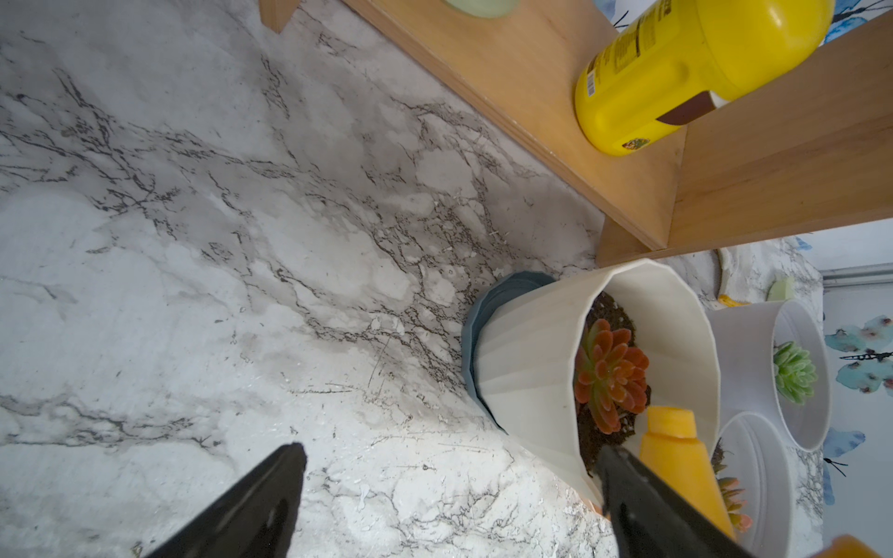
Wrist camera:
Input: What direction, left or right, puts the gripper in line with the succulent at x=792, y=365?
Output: right
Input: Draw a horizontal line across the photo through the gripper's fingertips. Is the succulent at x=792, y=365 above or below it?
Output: above
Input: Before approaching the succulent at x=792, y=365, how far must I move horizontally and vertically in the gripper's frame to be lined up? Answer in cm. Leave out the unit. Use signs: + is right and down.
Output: 32.4, 10.9
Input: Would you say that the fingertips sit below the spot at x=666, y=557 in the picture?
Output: no
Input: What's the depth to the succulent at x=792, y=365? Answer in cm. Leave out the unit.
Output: 29.6
